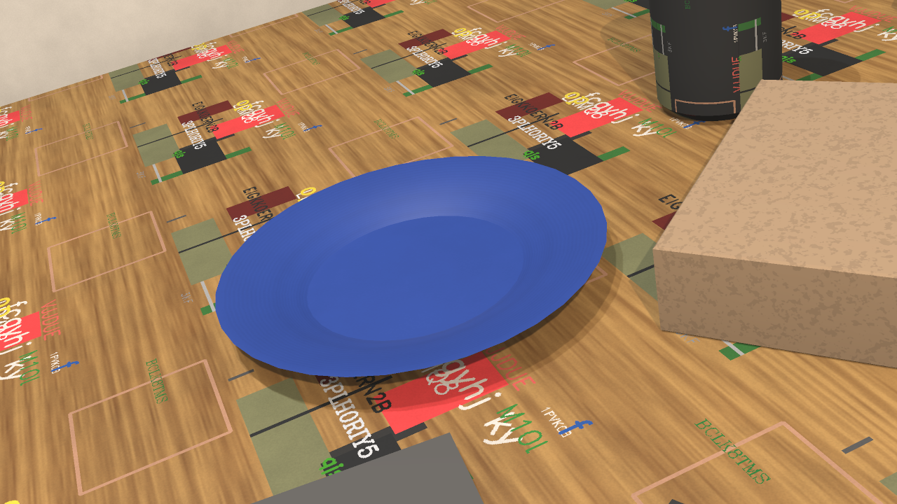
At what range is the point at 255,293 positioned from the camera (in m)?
0.434

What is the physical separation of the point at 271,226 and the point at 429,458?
0.184 m

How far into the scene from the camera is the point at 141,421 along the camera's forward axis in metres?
0.392

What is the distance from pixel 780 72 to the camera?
1.681 ft

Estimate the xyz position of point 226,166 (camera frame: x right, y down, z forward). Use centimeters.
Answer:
(-13.3, -5.1, 58.9)

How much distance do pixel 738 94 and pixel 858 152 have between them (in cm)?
12.3

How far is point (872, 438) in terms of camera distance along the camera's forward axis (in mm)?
311

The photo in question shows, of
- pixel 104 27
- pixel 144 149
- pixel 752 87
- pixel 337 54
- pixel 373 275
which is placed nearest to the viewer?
pixel 373 275

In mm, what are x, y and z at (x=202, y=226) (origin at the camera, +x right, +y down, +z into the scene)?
(-132, -14, 528)

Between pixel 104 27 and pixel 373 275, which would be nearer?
pixel 373 275

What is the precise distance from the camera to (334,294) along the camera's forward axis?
43.7cm

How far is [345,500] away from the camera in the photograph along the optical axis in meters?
0.323

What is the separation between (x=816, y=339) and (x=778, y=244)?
1.40 inches

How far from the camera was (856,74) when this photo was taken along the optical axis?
1.741 ft

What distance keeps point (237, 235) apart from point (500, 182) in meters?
0.141

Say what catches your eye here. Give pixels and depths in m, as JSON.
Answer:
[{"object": "plate", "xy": [411, 266], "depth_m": 0.444}]

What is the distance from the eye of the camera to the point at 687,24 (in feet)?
1.601

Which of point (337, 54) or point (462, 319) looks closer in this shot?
point (462, 319)
